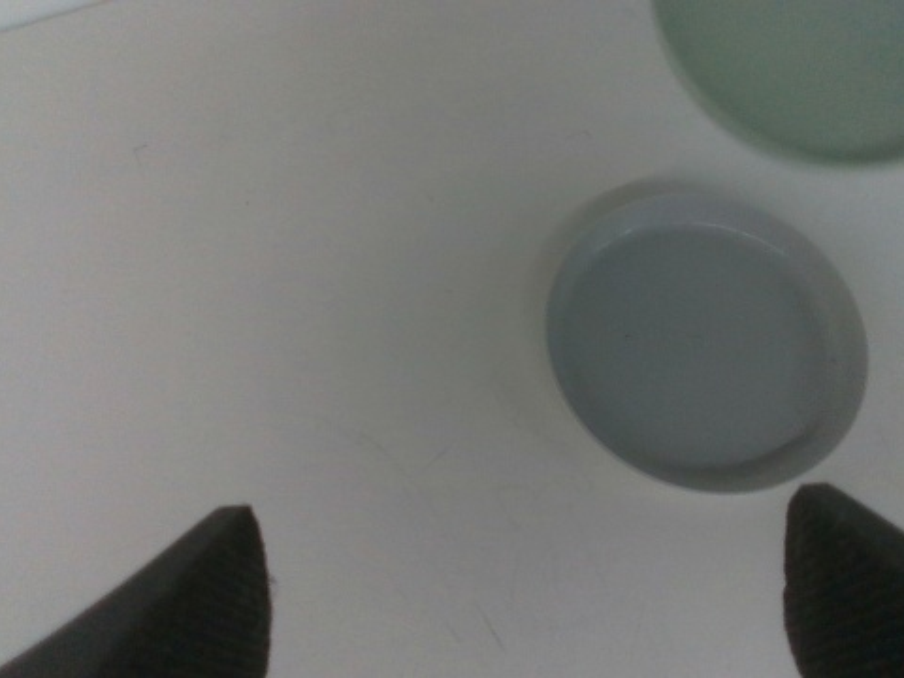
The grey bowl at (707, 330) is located forty-two centimetres from the end effector's fingertips.
